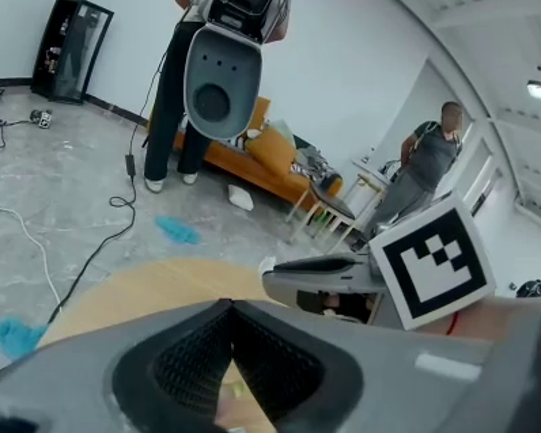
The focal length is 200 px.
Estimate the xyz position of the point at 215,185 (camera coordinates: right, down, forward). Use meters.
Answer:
(-0.440, -0.252, 1.601)

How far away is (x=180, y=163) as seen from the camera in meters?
1.31

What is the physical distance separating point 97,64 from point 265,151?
6.791ft

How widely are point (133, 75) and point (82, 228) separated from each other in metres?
1.88

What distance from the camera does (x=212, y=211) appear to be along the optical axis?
127.5 centimetres

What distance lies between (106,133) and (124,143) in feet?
0.66

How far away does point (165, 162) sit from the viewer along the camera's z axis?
40.27 inches

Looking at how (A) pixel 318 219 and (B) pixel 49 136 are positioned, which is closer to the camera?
(B) pixel 49 136

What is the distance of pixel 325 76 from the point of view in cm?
187.8

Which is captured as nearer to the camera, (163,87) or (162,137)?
(163,87)

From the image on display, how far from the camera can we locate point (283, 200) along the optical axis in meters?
2.21

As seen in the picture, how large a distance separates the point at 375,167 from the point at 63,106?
3.43 m

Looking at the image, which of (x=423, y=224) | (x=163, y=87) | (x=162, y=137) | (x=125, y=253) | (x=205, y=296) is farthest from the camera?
(x=162, y=137)

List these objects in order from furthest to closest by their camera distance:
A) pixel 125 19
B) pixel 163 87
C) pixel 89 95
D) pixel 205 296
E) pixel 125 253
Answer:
pixel 89 95, pixel 125 19, pixel 163 87, pixel 125 253, pixel 205 296

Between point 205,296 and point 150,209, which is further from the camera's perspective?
point 150,209

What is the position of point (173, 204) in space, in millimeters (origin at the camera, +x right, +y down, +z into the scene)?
(-553, -66, 1089)

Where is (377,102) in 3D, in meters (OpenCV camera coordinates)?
(1.263, -1.264, 2.083)

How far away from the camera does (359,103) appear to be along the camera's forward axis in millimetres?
2065

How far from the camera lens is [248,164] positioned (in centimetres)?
155.0

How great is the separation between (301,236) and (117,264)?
53.32 inches

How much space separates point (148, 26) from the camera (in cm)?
130.2

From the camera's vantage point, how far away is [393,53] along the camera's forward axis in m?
1.82

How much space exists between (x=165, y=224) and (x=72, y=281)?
1.671ft
